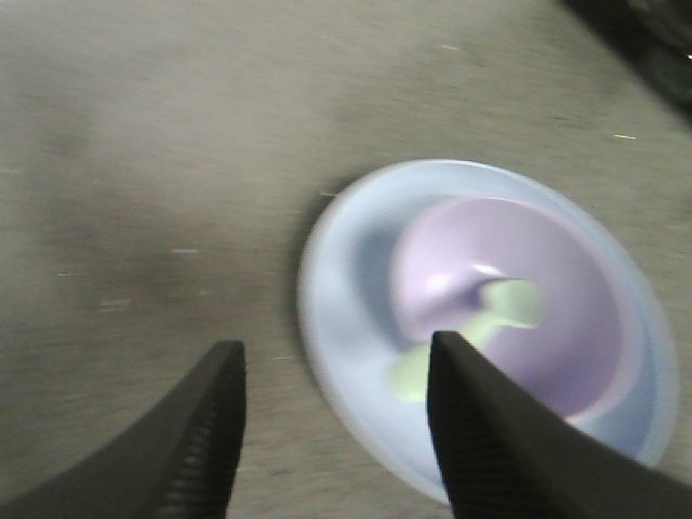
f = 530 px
[request] Is the tool tip left of the spoon? Write 1 for yes and 0 for no.
[reply] 1
[request] Camera distance of the spoon? Say it as you would aloud.
[reply] thirty-four centimetres
